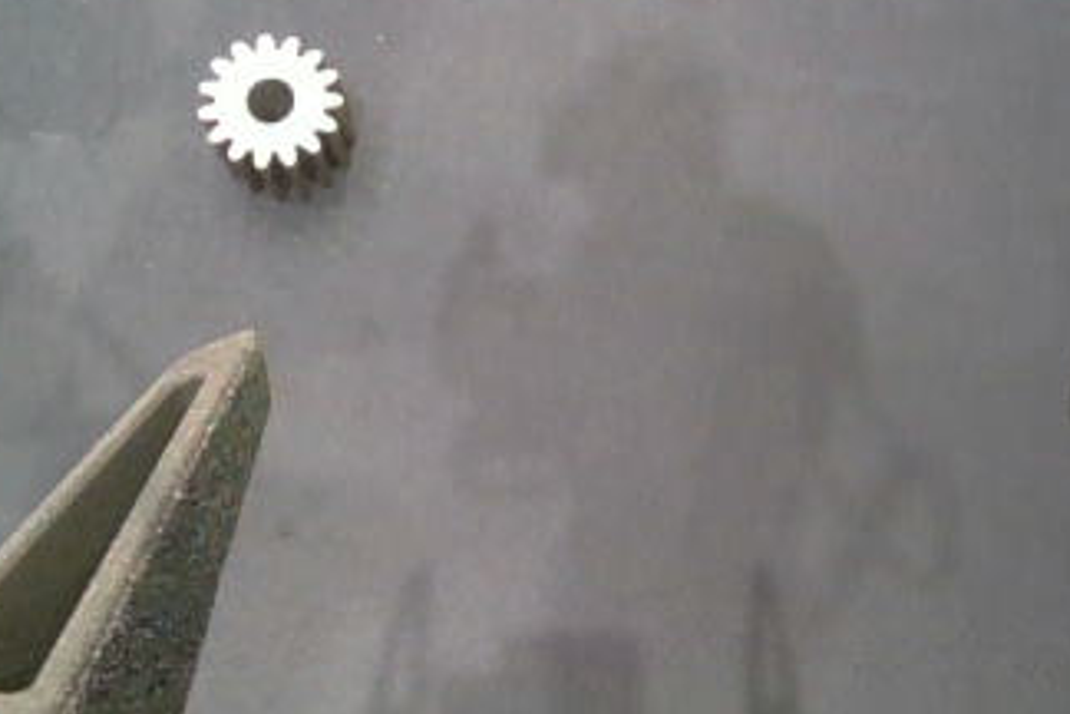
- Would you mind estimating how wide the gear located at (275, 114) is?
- Around 4.2 cm across.
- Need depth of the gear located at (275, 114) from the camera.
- Somewhere near 33.0 cm.
